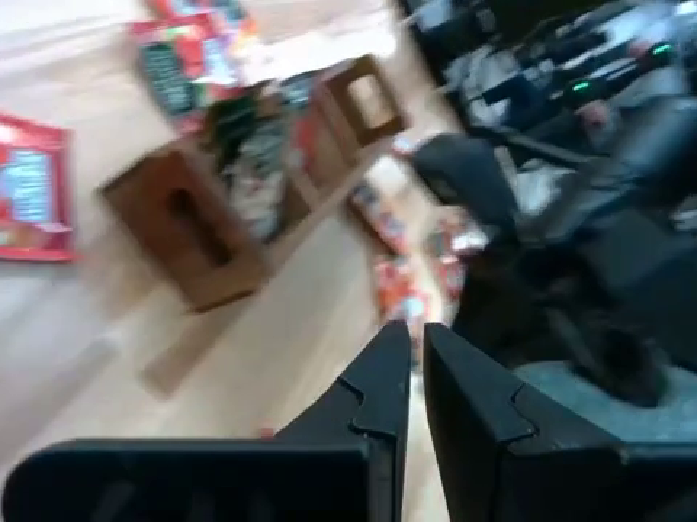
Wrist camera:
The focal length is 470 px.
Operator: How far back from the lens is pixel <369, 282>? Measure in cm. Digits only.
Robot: 39.9
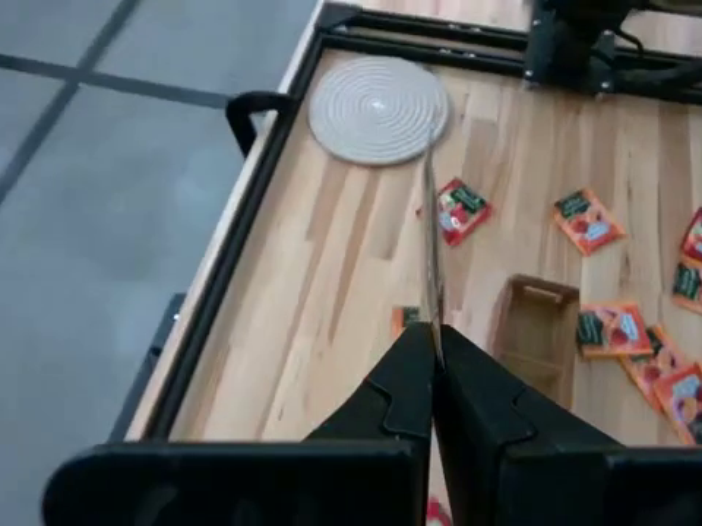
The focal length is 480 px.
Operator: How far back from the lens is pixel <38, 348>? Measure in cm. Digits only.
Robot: 152.1
